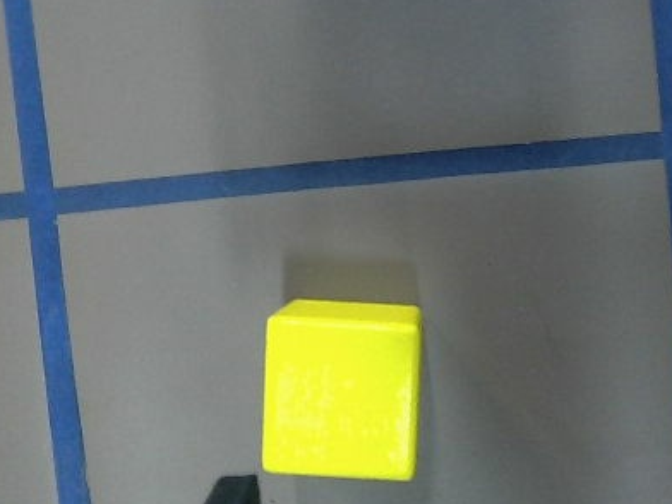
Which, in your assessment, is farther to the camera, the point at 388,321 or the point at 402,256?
the point at 402,256

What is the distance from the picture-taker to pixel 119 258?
32.1 cm

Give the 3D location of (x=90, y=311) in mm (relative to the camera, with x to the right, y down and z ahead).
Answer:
(-94, 23, 325)

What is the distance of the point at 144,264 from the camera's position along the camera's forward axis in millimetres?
320

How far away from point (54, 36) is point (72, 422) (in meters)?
0.149

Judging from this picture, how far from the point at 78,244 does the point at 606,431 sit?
0.710 ft

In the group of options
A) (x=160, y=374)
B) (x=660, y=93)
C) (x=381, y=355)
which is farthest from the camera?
(x=160, y=374)

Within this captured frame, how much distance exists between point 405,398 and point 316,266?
0.242 feet

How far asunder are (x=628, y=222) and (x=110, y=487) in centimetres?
22.7

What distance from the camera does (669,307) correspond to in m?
0.295

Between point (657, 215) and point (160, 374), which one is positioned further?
point (160, 374)

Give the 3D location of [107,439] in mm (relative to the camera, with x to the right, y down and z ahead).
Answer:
(-89, 74, 329)

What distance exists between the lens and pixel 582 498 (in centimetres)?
30.7

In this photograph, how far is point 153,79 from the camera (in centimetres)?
31.3

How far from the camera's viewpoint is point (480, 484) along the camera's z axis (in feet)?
1.025

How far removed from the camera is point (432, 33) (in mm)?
298

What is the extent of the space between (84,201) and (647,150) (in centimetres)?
21.5

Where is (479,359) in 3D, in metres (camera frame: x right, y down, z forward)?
(0.055, 0.042, 0.308)

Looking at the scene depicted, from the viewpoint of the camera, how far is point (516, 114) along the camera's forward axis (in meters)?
0.296

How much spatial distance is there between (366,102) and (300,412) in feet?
0.387

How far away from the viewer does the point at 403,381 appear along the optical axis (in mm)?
259

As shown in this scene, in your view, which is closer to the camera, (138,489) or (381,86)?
(381,86)

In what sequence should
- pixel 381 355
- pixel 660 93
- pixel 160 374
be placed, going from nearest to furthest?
pixel 381 355 → pixel 660 93 → pixel 160 374
